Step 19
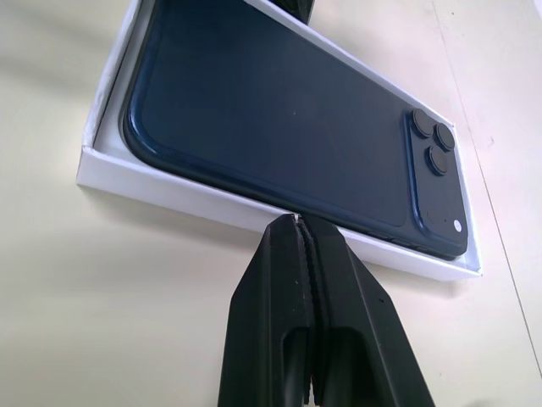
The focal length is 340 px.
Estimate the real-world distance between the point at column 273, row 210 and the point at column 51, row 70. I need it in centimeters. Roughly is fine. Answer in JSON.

{"result_cm": 8}

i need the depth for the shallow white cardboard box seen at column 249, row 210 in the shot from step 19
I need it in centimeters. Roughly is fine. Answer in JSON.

{"result_cm": 10}

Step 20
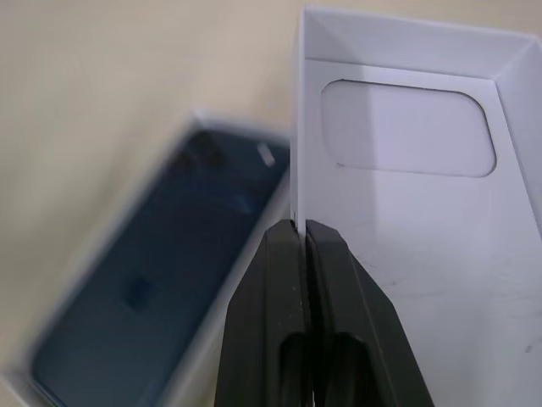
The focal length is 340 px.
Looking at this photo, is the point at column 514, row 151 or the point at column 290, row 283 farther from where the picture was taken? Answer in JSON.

{"result": "point at column 514, row 151"}

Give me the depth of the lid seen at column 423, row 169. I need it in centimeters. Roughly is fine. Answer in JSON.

{"result_cm": 13}

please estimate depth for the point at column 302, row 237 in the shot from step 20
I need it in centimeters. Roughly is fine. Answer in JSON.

{"result_cm": 8}

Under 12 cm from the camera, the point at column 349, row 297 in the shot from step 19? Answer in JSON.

{"result": true}

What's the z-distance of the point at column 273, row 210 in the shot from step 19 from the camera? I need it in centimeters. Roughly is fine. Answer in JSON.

{"result_cm": 10}

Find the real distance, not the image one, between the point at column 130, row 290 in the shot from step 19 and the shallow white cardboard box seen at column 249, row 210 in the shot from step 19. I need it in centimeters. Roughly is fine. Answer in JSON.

{"result_cm": 4}

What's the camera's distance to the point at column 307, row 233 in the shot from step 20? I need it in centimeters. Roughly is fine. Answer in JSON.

{"result_cm": 8}

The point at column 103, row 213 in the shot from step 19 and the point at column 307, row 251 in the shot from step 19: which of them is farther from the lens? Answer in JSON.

{"result": "point at column 103, row 213 in the shot from step 19"}

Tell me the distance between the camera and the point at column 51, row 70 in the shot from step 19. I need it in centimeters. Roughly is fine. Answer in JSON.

{"result_cm": 10}

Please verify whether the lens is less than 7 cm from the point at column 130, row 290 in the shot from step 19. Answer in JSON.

{"result": false}

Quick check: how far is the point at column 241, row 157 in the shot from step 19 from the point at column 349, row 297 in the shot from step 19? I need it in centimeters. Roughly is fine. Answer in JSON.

{"result_cm": 6}

